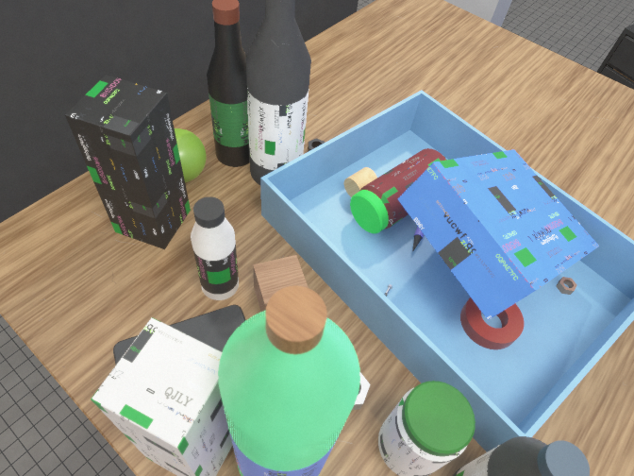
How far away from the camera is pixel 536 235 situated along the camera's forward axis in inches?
20.81

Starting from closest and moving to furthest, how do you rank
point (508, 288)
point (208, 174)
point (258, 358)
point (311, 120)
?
point (258, 358) < point (508, 288) < point (208, 174) < point (311, 120)

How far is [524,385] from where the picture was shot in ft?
1.798

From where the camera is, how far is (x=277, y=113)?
577 millimetres

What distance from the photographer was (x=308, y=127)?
2.524 ft

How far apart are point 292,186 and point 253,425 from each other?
1.385 ft

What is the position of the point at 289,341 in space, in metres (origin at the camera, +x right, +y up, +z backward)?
(-0.013, -0.049, -0.226)

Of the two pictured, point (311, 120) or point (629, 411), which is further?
point (311, 120)

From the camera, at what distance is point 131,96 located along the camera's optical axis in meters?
0.486

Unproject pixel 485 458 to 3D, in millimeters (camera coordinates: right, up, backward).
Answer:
(143, -187, -413)

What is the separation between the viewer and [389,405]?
1.719 ft

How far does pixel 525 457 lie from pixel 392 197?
33.4cm

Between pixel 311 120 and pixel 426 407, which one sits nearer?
pixel 426 407

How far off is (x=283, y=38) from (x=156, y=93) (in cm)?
14.8

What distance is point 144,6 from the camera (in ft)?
2.420

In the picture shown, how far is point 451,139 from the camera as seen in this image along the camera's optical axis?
725 millimetres

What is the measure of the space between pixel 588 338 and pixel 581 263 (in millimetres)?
111
